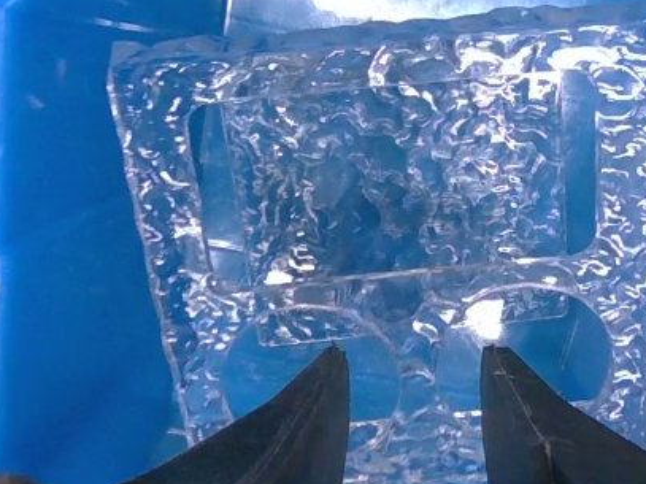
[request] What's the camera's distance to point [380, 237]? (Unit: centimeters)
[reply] 13.3
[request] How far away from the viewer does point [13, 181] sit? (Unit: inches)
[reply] 4.4
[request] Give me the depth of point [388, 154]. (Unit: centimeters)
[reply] 12.8
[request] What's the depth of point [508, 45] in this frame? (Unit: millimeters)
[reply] 118
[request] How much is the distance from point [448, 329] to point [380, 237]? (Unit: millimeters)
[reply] 24
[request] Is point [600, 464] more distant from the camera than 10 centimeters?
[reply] No
